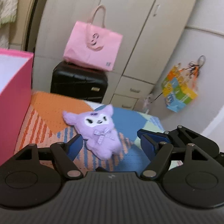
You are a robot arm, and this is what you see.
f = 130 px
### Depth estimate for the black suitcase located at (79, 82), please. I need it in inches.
28.3 in

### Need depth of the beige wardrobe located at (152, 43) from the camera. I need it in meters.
0.844 m

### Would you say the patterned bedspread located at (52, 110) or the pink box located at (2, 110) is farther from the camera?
the patterned bedspread

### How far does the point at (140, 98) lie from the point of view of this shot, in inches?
46.4 in

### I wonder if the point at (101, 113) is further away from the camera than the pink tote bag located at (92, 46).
no

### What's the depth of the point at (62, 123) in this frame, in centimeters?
24.0 cm

